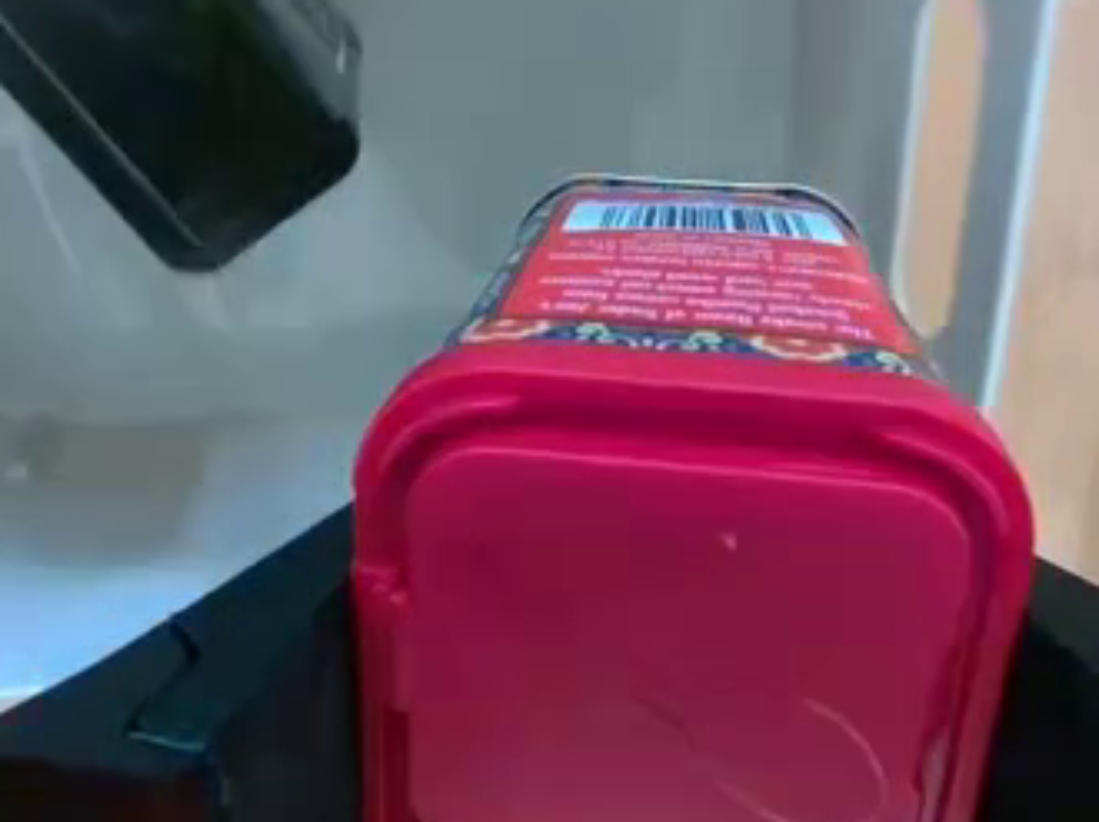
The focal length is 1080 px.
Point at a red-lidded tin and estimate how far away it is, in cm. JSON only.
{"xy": [697, 554], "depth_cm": 7.2}
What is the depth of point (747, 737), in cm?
7.7
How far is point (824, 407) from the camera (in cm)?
7.1
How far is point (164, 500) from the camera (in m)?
0.240
